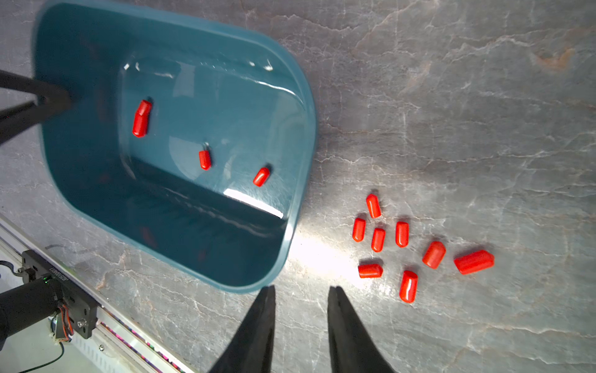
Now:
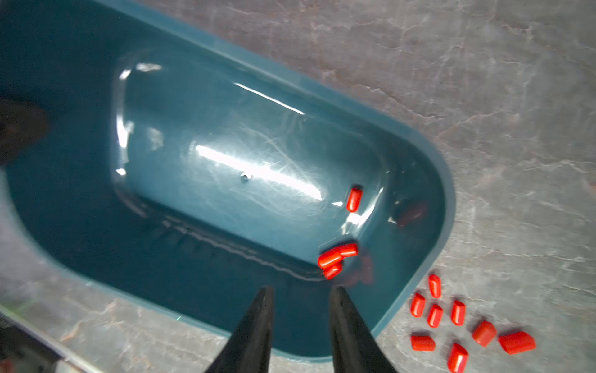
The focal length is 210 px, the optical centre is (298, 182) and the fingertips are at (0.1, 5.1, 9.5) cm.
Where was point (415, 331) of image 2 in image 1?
[363, 259]
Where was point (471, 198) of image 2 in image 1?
[400, 104]
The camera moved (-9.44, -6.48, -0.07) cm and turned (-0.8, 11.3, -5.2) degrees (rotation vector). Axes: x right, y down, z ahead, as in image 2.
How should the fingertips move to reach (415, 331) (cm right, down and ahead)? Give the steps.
Match in image 1: (363, 259)
Lens distortion: small
Without the rotation = (363, 259) rotated by (0.8, -11.3, 5.2) degrees = (313, 256)
Disparity in x = 313 - 415 = -102 px
Pixels from centre = 313 - 298 = 15 px
Depth = (focal length × move right - pixels from centre × move ahead) / disparity = (210 × (-9.44) - 15 × (-0.07)) / (-102) = (-1982.4 - (-1.05)) / (-102) = -1981.35 / (-102) = 19.4 cm
Right of the camera ≈ 10.8 cm
Down from the camera ≈ 12.9 cm
Offset = (right, down, depth) - fingertips = (10.8, 12.9, 19.4) - (0.1, 5.1, 9.5) = (10.7, 7.8, 9.9) cm
Is that point where the fingertips would close? no
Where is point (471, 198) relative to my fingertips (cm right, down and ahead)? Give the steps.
Match in image 1: (400, 104)
Lens distortion: small
Without the rotation = (400, 104) rotated by (0.8, -11.3, 5.2) degrees = (359, 114)
Disparity in x = 359 - 471 = -112 px
Pixels from centre = 359 - 298 = 61 px
Depth = (focal length × move right - pixels from centre × move ahead) / disparity = (210 × (-9.44) - 61 × (-0.07)) / (-112) = (-1982.4 - (-4.27)) / (-112) = -1978.13 / (-112) = 17.7 cm
Right of the camera = (x - centre x) × depth / focal length = (471 - 298) × 17.7 / 210 = 14.6 cm
Down from the camera = (y - centre y) × depth / focal length = (198 - 182) × 17.7 / 210 = 1.3 cm
Offset = (right, down, depth) - fingertips = (14.6, 1.3, 17.7) - (0.1, 5.1, 9.5) = (14.5, -3.8, 8.2) cm
Is that point where the fingertips would close? no
